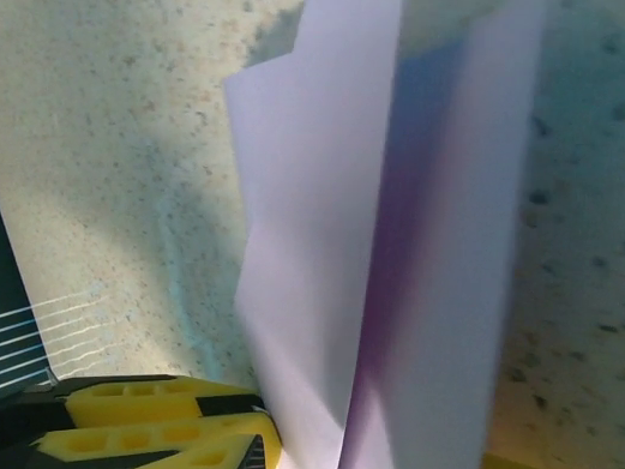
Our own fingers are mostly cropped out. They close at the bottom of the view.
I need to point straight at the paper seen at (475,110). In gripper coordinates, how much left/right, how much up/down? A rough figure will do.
Shift 2 centimetres to the right and 6 centimetres up.
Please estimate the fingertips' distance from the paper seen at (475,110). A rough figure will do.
7 centimetres, roughly.
